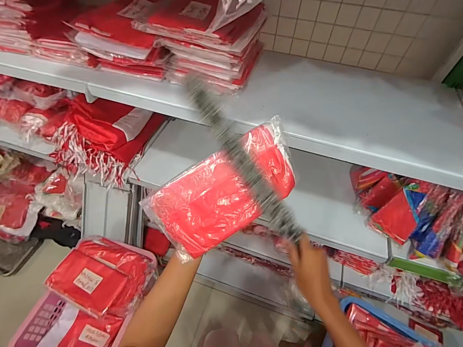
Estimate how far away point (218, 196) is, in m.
0.430
